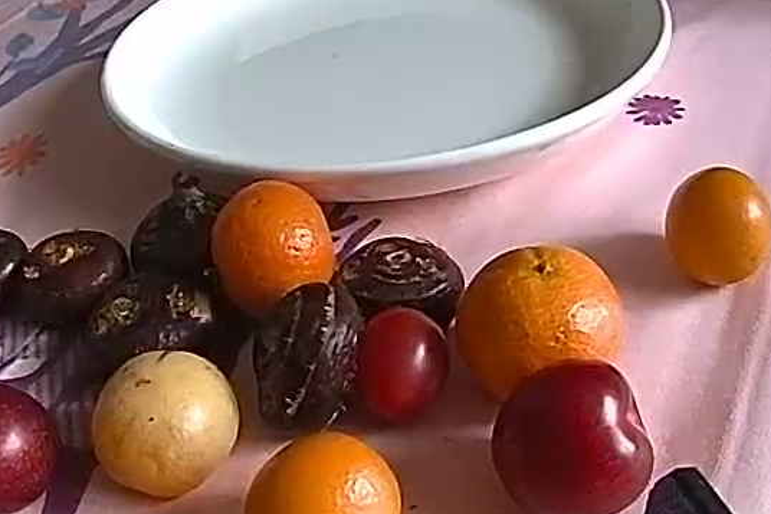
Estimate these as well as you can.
Prompt: Should the operator aim the camera further left or right to push the pale yellow fruit @ 167,421 out of the frame sooner?
Response: right

Prompt: If the centre marker had to be moved to sit on the pale yellow fruit @ 167,421, should the marker go left or right?
Response: left

